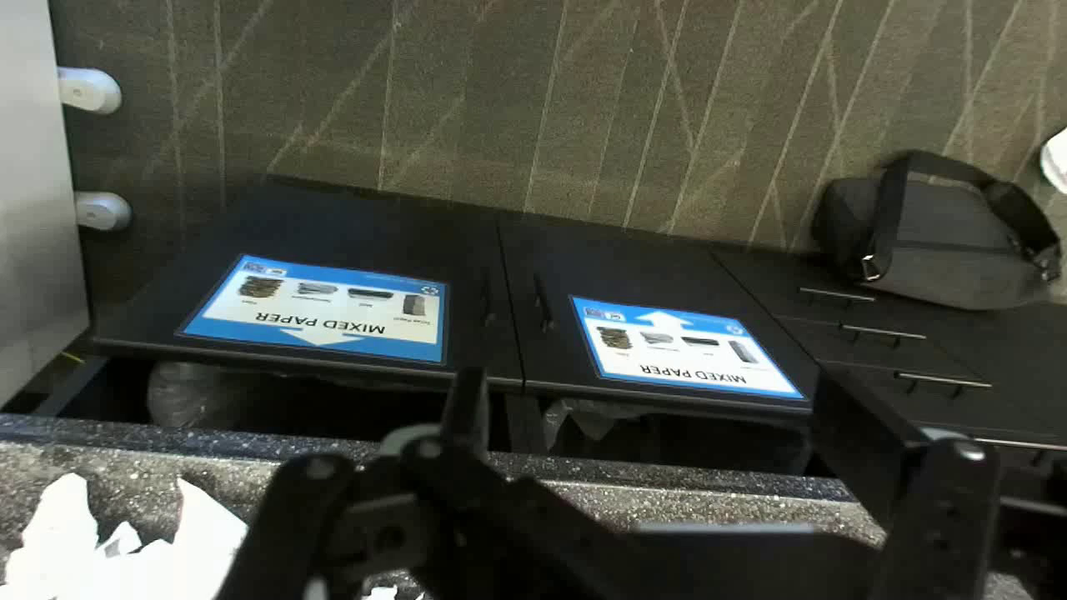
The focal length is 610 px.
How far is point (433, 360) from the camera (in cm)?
71.1
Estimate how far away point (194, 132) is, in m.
1.203
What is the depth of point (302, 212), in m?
1.066
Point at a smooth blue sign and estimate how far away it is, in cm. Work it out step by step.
Location: (279, 317)
Edges: (212, 294), (445, 323)
Span in pixels = sqrt((445 - 212)^2 + (323 - 294)^2) = 235 px
True span: about 28.6 cm
Depth = focal length * true span / span in pixels = 610 * 28.6 / 235 = 74.2 cm
